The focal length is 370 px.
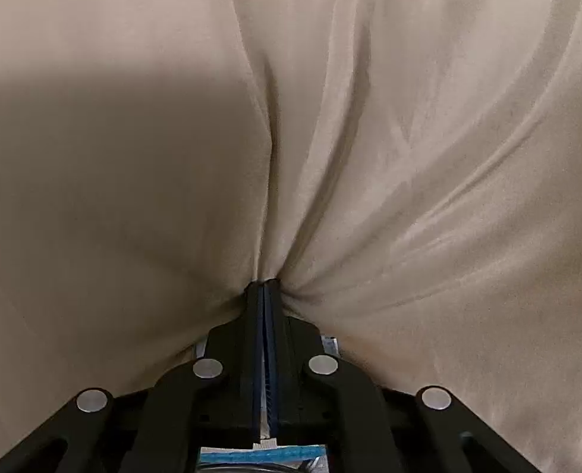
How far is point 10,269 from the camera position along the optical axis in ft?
0.356

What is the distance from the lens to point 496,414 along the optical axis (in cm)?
14.4

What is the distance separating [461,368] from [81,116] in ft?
0.586

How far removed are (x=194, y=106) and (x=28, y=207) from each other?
7.2cm

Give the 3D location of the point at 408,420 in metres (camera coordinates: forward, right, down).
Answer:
(0.070, 0.026, 0.040)

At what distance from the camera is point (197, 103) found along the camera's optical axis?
115 millimetres

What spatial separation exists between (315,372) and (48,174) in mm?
110

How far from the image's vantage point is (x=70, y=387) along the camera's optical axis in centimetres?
11.7

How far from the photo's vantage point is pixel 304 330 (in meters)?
0.098

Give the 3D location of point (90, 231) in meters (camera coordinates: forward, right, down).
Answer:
(0.114, -0.070, -0.001)

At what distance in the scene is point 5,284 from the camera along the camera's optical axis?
0.356 ft

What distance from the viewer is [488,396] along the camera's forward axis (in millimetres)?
142

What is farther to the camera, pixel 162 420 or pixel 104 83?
pixel 104 83

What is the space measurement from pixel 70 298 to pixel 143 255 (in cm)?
3.4

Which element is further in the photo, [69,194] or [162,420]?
[69,194]

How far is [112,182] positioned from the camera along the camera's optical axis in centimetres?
11.4

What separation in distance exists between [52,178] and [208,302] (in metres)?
0.073

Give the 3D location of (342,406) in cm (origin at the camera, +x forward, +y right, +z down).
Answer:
(6.7, 1.1, 3.4)

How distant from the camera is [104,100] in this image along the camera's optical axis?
10.9 centimetres

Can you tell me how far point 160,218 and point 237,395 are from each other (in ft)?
0.227
